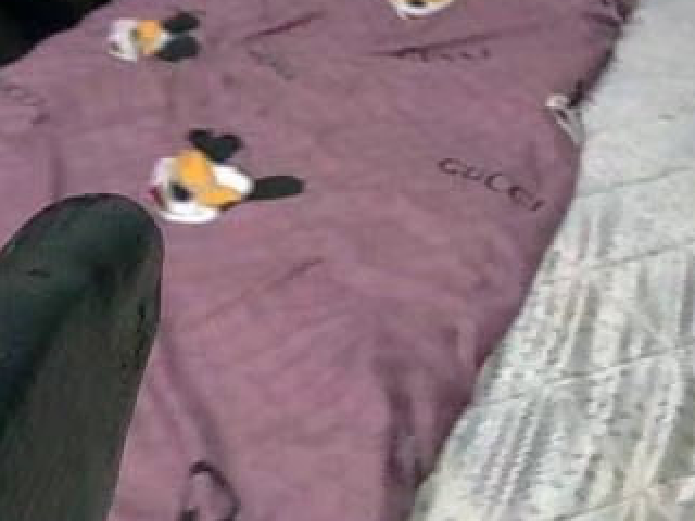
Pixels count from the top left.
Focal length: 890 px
1. Please tell me the depth of the spot at pixel (x=472, y=357) as seen from the camera.
578 millimeters
2. For the log: distance between the spot at pixel (x=554, y=157) and the spot at pixel (x=294, y=98)?
265 millimeters
3. Give me the direct distance from the spot at pixel (x=550, y=168) to the spot at pixel (x=472, y=357).
247 millimeters
4. Which is farther from the spot the photo was taken from, the spot at pixel (x=517, y=402) or the spot at pixel (x=550, y=168)?
the spot at pixel (x=550, y=168)
